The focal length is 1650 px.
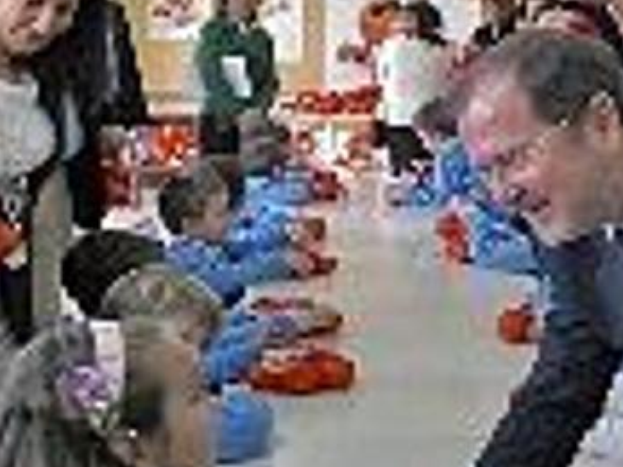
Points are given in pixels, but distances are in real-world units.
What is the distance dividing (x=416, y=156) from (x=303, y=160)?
46 cm

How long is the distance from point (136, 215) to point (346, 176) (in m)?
1.67

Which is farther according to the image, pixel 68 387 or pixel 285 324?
pixel 285 324

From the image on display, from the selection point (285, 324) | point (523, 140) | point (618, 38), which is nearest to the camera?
point (523, 140)

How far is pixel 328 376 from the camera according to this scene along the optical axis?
8.34 feet

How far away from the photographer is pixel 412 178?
5.45m

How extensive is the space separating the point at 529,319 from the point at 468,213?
48.2 inches

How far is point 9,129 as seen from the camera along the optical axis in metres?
2.60

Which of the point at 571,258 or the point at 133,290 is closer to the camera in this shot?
the point at 571,258

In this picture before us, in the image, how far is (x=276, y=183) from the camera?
203 inches

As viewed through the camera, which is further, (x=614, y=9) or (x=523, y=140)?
(x=614, y=9)

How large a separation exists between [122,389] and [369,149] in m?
5.53

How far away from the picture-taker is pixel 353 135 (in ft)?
24.5

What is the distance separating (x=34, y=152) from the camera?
2.66 m

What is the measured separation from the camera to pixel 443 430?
229 centimetres

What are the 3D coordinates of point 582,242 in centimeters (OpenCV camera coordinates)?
(31, 1, 190)

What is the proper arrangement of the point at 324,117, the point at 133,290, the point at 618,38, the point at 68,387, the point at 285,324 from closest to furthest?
the point at 68,387
the point at 133,290
the point at 285,324
the point at 618,38
the point at 324,117

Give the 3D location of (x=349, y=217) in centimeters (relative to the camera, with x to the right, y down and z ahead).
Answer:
(11, -5, 489)

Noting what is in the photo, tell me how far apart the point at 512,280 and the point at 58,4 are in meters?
1.49

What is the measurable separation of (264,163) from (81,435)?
4.09 m

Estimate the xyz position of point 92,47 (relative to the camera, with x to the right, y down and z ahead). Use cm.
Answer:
(-36, -30, 276)

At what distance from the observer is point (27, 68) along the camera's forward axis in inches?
104

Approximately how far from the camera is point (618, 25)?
11.5ft
